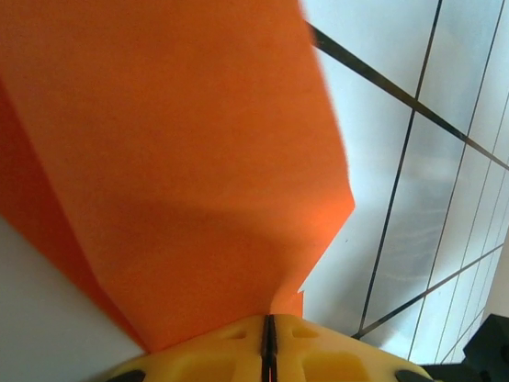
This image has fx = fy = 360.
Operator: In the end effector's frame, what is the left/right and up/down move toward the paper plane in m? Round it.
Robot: left 0.02; up 0.05
